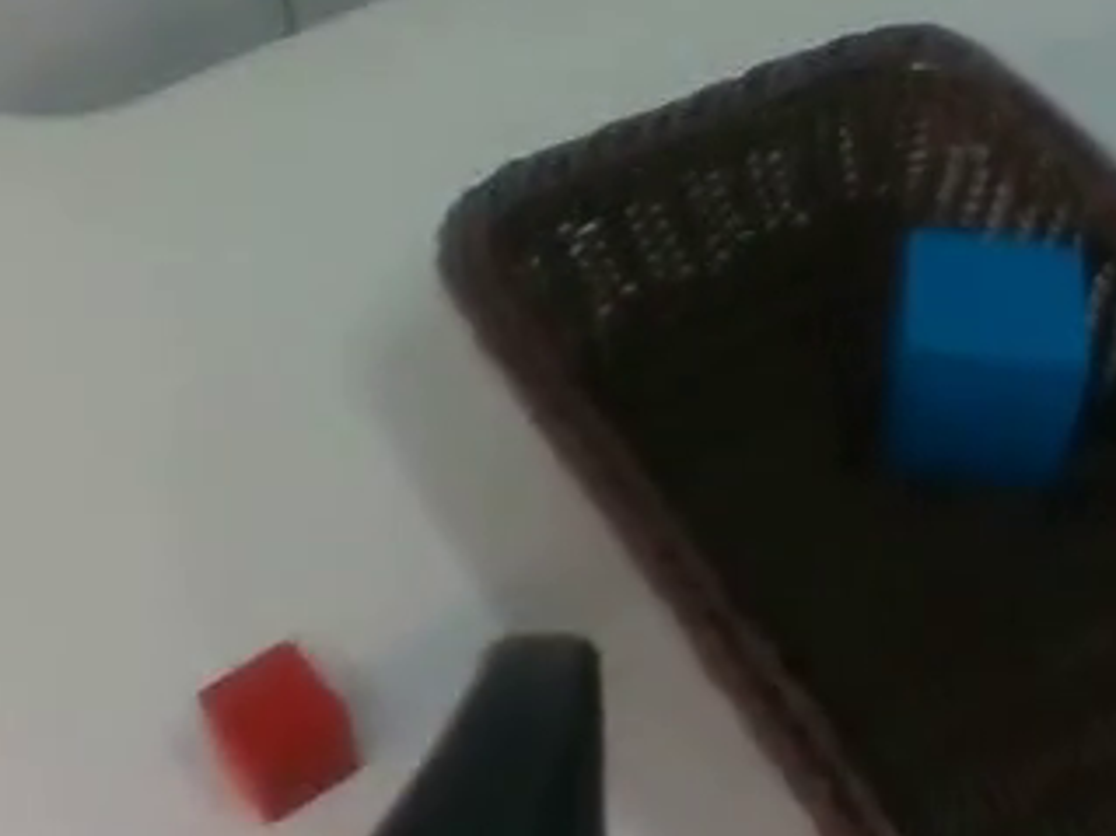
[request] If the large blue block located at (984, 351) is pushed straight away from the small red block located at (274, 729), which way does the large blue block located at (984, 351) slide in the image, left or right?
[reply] right
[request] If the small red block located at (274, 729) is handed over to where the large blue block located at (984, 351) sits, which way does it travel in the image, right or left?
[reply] right
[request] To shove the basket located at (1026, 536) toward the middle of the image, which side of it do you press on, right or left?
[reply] right
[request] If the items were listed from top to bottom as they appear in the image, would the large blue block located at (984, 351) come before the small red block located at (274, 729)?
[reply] yes
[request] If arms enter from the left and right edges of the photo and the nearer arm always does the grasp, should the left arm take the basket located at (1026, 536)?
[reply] no
